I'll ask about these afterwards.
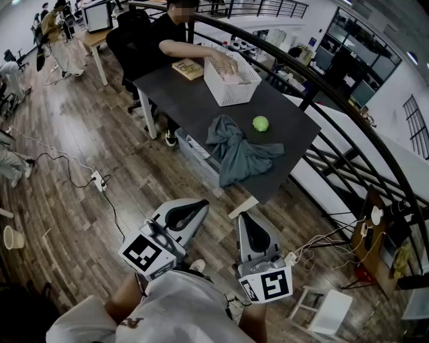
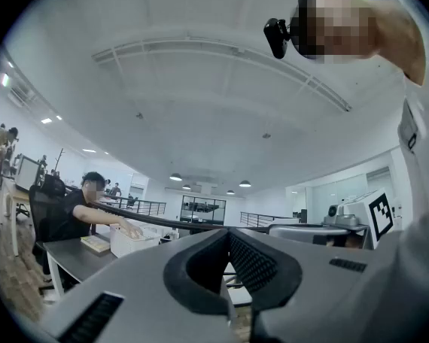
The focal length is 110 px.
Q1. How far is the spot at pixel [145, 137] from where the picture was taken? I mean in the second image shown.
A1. about 3.68 m

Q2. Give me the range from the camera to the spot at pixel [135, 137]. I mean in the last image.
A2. about 3.26 m

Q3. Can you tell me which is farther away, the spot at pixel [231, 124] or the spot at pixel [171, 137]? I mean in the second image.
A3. the spot at pixel [171, 137]

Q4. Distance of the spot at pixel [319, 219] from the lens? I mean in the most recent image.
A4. about 3.12 m

